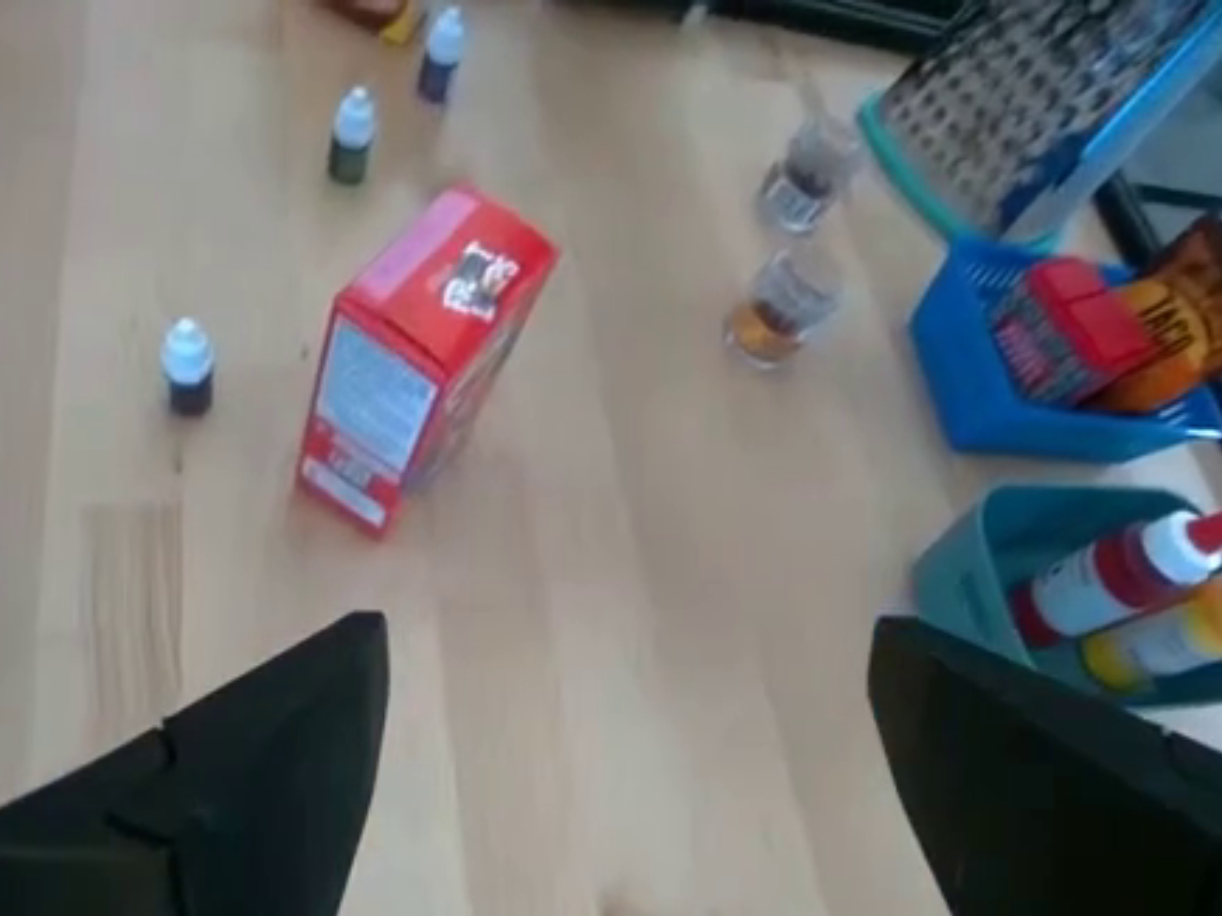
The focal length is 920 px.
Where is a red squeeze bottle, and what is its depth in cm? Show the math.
Pixel: (1125, 574)
Opposite edges: (1122, 528), (1150, 605)
Size in the image = sqrt((1150 - 1122)^2 + (605 - 528)^2) = 82 px
Actual size ≈ 3.5 cm
Distance = focal length * actual size / size in the image = 920 * 3.5 / 82 = 39.3 cm
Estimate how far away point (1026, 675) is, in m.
0.09
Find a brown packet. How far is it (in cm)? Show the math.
Pixel: (1198, 296)
Opposite edges: (1137, 283), (1198, 383)
Size in the image = sqrt((1198 - 1137)^2 + (383 - 283)^2) = 117 px
Actual size ≈ 6.2 cm
Distance = focal length * actual size / size in the image = 920 * 6.2 / 117 = 48.8 cm
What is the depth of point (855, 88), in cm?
63.1
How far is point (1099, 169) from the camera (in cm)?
54.6
